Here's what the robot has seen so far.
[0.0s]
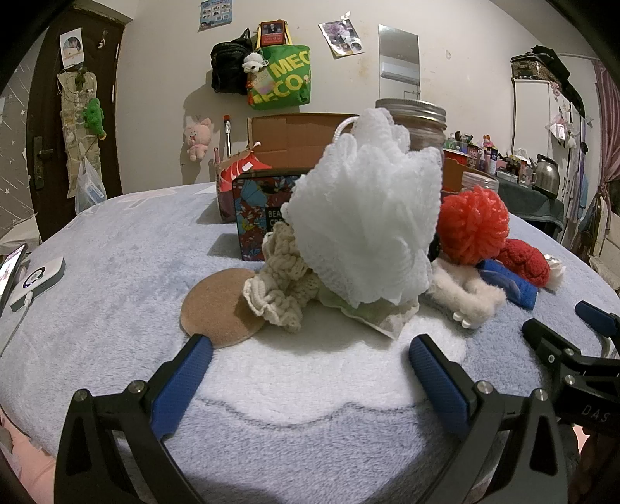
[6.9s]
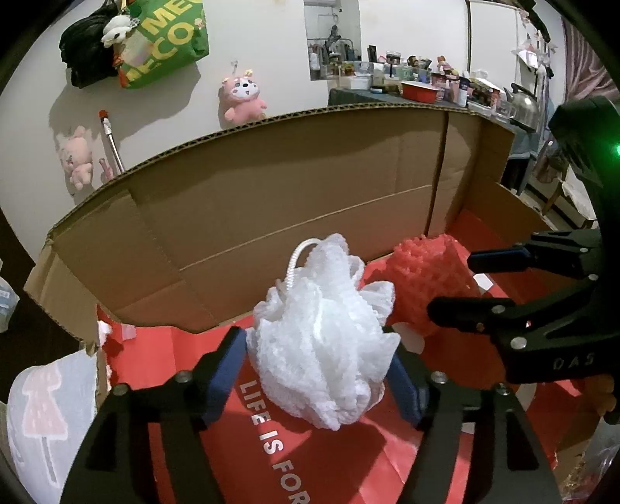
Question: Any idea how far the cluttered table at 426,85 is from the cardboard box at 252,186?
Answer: approximately 106 cm

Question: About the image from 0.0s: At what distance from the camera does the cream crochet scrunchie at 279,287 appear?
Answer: approximately 12 cm

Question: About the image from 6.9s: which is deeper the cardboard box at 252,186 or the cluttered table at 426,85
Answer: the cluttered table

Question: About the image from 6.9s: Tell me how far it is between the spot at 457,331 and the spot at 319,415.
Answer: approximately 14 cm

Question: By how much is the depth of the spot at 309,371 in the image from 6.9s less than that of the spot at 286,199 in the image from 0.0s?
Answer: 7 cm

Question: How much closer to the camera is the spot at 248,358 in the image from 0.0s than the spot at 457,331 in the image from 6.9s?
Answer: 6 cm

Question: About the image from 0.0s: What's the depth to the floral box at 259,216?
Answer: approximately 17 cm

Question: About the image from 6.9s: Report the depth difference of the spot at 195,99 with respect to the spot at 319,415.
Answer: approximately 61 cm

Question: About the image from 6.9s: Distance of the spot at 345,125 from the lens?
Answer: approximately 11 cm

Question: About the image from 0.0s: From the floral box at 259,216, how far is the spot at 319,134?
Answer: approximately 35 cm

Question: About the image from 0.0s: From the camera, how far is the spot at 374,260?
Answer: approximately 9 cm

